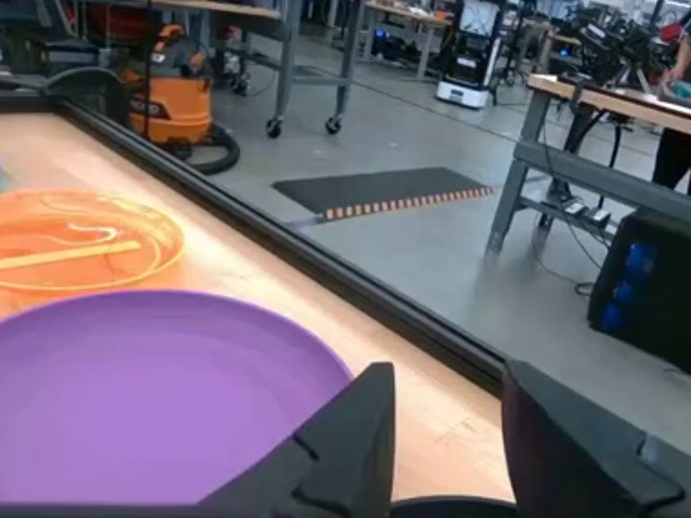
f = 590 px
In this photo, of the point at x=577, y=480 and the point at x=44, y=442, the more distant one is the point at x=44, y=442.
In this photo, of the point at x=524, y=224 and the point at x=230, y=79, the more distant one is the point at x=230, y=79.
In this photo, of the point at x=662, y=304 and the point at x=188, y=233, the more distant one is the point at x=662, y=304.
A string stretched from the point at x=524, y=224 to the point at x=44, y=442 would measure 340 centimeters.
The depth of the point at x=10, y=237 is 43 centimeters.
